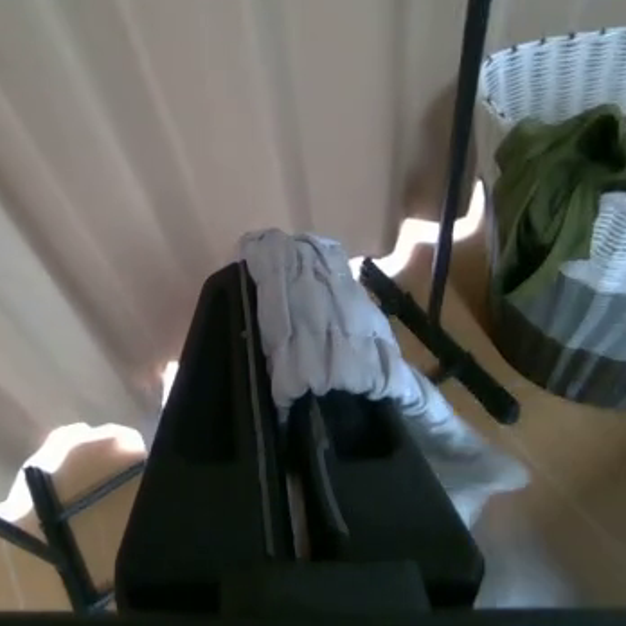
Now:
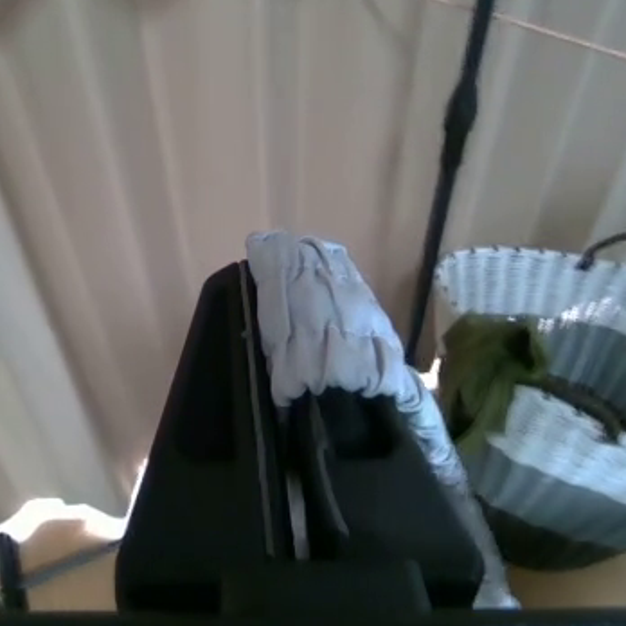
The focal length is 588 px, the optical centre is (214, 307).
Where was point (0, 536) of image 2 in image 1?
[30, 471]
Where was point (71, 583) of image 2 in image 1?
[111, 505]
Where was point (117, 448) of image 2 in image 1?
[135, 358]
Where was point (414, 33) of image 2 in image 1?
out of view
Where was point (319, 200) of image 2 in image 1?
[317, 11]
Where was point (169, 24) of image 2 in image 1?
out of view
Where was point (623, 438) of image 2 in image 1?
out of view
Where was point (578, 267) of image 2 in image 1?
out of view
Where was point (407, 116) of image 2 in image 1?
out of view
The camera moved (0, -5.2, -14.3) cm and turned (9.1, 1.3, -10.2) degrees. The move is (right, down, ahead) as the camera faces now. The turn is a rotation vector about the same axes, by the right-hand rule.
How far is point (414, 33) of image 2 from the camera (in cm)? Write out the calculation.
In image 1: out of view, so can't triangulate
Estimated depth ≈ 74.6 cm
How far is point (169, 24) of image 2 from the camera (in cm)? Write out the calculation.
In image 1: out of view, so can't triangulate
Estimated depth ≈ 64.8 cm
